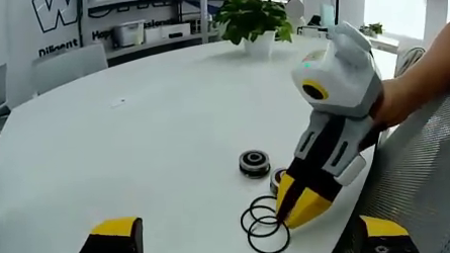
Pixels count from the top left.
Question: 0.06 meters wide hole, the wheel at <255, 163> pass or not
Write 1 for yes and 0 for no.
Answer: 1

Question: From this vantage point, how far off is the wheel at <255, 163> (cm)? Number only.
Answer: 28.6

